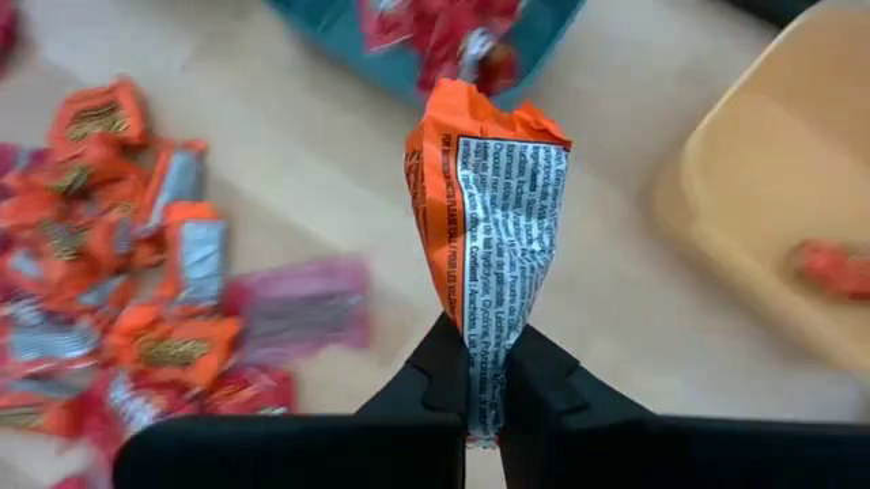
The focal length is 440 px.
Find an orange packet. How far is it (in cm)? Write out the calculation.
Position in the image: (103, 109)
Opposite edges: (51, 125), (144, 109)
Size in pixels = √((144 - 51)² + (125 - 109)²) = 94 px
Actual size ≈ 6.7 cm
Depth = focal length · actual size / size in pixels = 440 · 6.7 / 94 = 31.4 cm
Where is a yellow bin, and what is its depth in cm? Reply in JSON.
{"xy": [763, 188], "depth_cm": 29.2}
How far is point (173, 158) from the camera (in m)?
0.289
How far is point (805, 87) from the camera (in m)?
0.277
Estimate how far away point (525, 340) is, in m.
0.085
